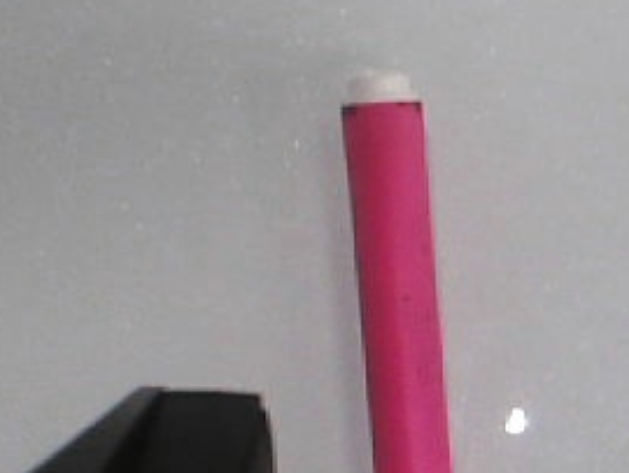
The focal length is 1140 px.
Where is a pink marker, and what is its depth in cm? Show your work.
Position in the image: (392, 252)
Endpoints: (371, 416), (445, 410)
Size in the image = √((445 − 371)² + (416 − 410)²) = 74 px
True size ≈ 1.4 cm
Distance from the camera = focal length × true size ÷ size in the image = 1140 × 1.4 ÷ 74 = 21.6 cm
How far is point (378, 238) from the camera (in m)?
0.213
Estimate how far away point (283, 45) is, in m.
0.225
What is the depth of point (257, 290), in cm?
22.8
